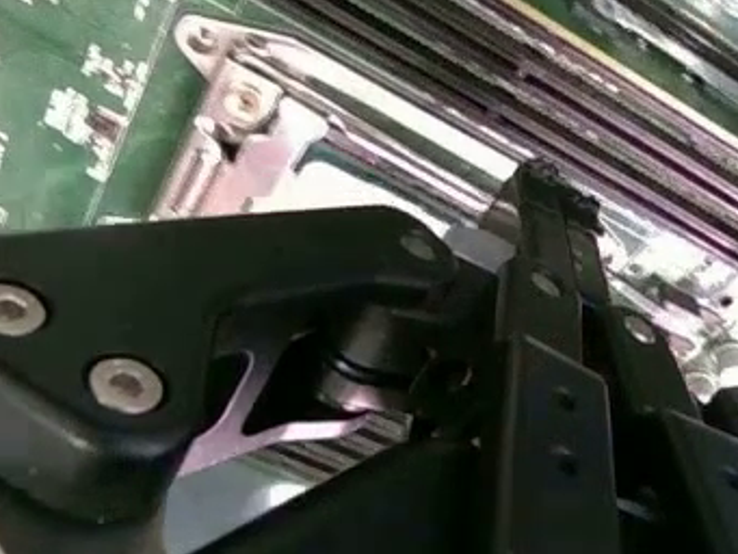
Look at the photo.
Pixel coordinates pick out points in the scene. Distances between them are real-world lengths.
distance between the spot at (243, 475) and the spot at (48, 375) - 18.2 centimeters
true distance the spot at (189, 18) to the spot at (581, 139) - 7.8 centimeters
additional distance the spot at (189, 18) beyond the spot at (48, 375) - 9.2 centimeters
